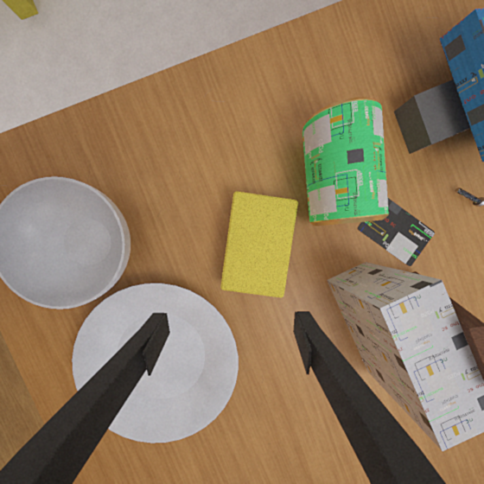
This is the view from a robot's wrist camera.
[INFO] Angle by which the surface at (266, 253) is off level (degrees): 0
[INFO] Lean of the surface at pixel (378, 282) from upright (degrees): 0
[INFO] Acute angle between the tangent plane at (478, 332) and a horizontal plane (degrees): 23
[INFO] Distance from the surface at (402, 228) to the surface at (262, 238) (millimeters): 182
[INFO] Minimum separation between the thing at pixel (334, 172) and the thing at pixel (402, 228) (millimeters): 16
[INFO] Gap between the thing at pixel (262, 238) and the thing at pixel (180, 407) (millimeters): 23
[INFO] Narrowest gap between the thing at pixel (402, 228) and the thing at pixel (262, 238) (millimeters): 85
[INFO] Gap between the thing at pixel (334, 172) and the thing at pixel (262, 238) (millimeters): 11
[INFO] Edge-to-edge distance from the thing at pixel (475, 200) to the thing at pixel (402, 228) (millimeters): 52
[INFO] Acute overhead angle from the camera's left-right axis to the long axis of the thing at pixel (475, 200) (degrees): 27
